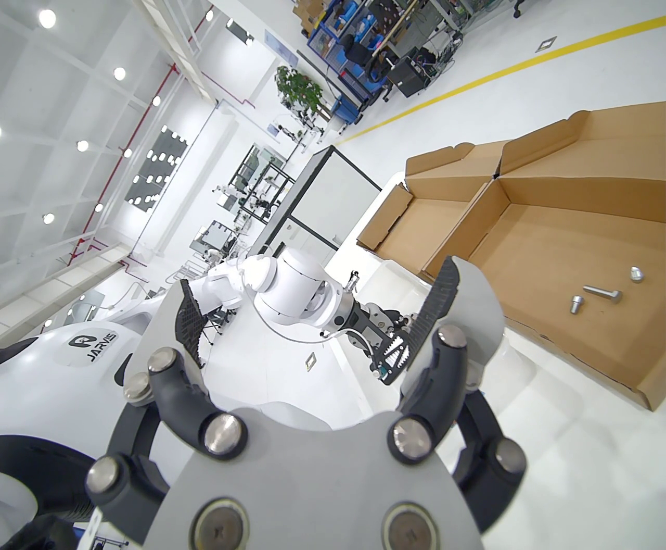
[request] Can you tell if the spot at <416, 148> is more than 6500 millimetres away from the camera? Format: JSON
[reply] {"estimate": false}
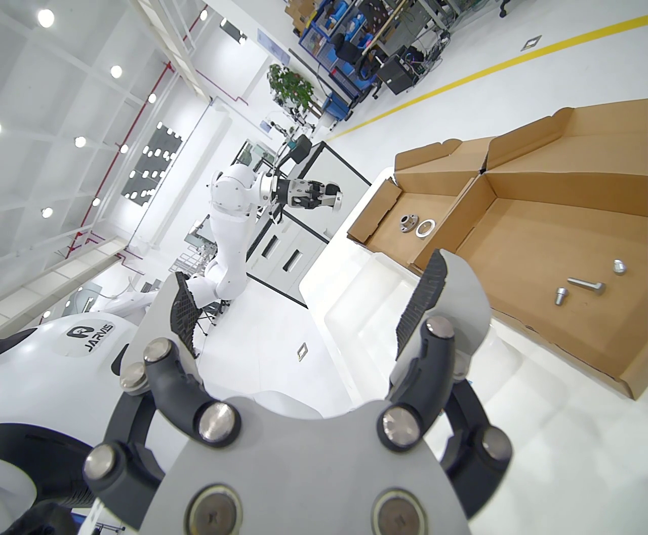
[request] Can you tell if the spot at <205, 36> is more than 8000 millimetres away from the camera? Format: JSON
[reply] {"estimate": false}
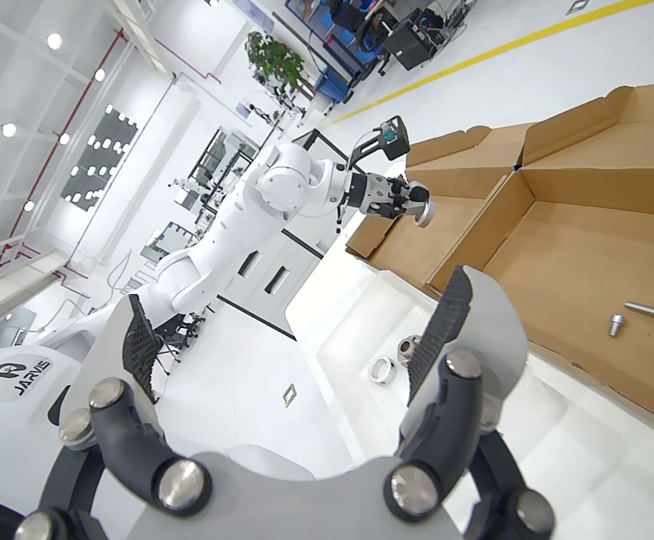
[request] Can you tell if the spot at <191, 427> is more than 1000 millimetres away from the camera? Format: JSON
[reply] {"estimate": true}
